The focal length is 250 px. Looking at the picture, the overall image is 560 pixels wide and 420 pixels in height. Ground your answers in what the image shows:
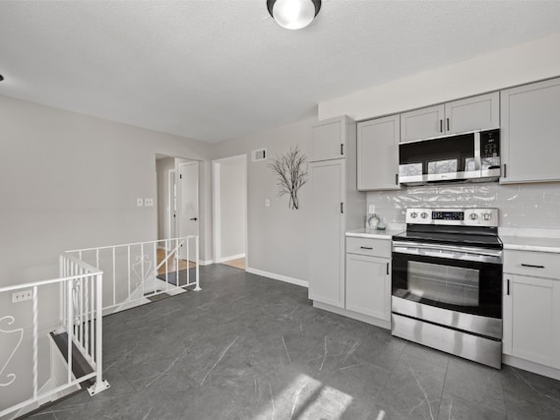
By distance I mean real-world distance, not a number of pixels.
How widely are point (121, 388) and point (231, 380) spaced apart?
75cm

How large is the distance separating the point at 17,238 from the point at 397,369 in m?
4.21

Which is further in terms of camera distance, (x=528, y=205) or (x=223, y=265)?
(x=223, y=265)

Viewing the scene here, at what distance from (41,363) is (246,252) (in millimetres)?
2892

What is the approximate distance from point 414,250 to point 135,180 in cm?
403

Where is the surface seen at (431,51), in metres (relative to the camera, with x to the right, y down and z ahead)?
(1.29, -1.35, 2.10)

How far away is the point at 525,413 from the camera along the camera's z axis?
1.46 meters

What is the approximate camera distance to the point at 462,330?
2.01 m

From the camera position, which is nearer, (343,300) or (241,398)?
(241,398)

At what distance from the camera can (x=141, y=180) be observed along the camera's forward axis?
13.6ft

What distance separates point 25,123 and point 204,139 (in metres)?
2.45

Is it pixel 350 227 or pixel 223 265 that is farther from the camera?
pixel 223 265

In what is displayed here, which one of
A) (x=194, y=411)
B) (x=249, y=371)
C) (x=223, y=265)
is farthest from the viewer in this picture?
(x=223, y=265)

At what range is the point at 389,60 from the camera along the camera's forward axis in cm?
225

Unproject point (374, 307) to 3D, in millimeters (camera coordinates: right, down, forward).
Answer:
(965, 988, 2533)

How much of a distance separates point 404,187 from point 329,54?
1579 mm

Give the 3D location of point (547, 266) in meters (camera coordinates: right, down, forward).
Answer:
(1.89, 0.40, 1.71)

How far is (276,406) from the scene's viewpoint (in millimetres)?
1594

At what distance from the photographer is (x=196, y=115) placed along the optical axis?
12.1 ft

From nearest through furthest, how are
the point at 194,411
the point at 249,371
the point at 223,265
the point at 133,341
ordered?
the point at 194,411 < the point at 249,371 < the point at 133,341 < the point at 223,265

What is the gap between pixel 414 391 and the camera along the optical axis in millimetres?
1670

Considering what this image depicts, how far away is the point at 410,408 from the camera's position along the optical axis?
1.53 meters

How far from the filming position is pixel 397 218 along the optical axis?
287 cm
